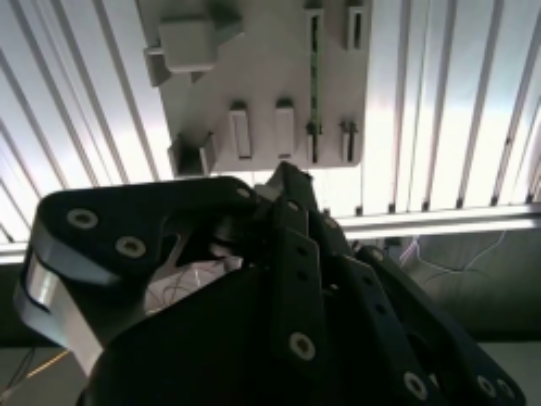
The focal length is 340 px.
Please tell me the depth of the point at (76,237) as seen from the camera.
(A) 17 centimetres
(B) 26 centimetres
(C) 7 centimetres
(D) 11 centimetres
C
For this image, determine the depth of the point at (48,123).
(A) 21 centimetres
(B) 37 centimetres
B
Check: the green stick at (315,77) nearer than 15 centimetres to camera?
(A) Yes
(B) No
B
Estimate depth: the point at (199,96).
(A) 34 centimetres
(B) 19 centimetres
A
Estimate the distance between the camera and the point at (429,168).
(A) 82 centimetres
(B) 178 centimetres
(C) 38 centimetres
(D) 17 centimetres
C
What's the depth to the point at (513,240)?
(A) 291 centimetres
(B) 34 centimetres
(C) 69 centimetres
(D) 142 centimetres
D
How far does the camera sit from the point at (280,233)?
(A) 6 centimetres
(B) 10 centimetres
B
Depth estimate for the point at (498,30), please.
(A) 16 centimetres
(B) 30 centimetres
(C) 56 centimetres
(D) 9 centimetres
B
